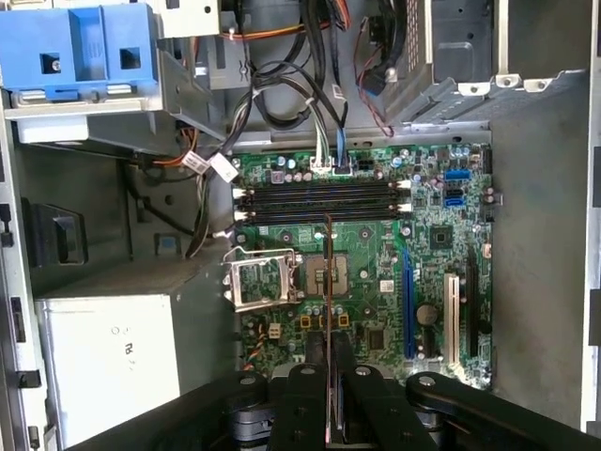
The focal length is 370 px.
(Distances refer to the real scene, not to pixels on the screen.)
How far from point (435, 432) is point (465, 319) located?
0.28 metres

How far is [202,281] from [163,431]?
20.1 cm

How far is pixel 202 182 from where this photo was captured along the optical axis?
346 mm

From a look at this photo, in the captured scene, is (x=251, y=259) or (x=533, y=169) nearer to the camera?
(x=533, y=169)

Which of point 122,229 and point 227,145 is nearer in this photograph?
point 227,145

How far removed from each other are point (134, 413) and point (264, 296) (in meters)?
0.16

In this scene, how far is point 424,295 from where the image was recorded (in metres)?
0.36

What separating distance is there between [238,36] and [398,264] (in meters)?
0.24

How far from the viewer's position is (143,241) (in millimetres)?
371

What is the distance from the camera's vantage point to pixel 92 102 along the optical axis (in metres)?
0.20

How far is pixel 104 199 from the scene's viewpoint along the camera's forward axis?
0.33 metres

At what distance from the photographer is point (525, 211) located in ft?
0.98

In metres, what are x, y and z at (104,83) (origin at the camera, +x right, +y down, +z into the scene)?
(-0.105, -0.078, 0.196)

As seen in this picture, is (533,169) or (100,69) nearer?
(100,69)

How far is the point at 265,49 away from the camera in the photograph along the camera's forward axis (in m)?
0.34

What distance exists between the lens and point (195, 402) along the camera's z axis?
3.82 inches

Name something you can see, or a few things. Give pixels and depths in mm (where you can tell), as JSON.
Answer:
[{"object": "bare metal processor socket", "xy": [258, 283], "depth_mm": 362}, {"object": "green motherboard", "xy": [376, 244], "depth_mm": 353}, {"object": "loose black cables", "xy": [283, 94]}]

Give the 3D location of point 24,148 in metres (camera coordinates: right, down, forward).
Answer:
(-0.164, -0.048, 0.217)
